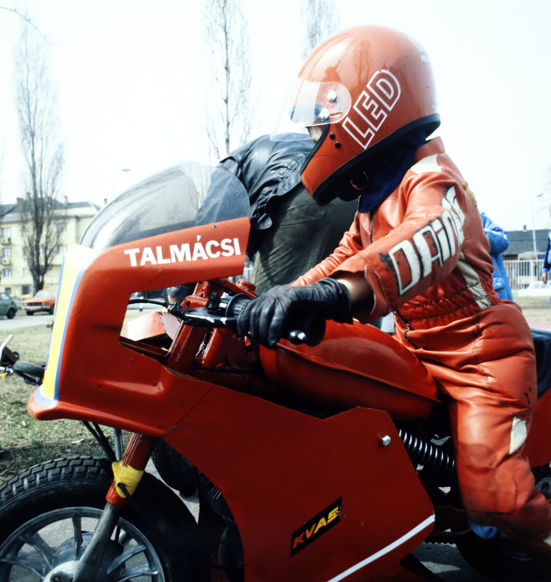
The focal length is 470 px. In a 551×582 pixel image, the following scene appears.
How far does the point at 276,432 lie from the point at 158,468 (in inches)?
56.8

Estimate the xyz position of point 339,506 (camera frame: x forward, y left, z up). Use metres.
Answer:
(1.37, -0.19, -0.63)

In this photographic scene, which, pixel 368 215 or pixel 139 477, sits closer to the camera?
pixel 139 477

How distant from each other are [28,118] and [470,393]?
28385mm

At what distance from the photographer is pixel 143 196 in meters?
1.32

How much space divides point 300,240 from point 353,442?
150cm

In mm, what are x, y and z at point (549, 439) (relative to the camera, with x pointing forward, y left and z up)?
(1700, -995, -541)

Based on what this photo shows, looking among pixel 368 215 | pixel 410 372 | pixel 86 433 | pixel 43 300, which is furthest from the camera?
pixel 43 300

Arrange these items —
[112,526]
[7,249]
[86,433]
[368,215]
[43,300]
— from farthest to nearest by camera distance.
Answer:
[7,249], [43,300], [86,433], [368,215], [112,526]

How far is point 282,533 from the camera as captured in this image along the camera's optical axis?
4.28 ft

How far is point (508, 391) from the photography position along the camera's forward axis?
1473 mm

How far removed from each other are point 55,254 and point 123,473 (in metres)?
35.0

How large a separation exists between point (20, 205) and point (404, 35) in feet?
104

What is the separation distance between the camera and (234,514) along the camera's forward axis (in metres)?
1.26

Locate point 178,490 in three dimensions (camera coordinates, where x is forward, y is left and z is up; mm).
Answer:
(2613, 544, -1116)

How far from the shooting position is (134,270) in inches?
44.7

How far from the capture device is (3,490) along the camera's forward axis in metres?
1.29

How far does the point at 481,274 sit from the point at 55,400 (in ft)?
4.38

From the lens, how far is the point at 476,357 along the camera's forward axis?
152 cm

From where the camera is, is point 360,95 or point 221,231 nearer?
point 221,231

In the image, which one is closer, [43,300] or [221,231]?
[221,231]

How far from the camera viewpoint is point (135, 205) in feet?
4.25

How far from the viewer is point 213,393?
4.00 feet
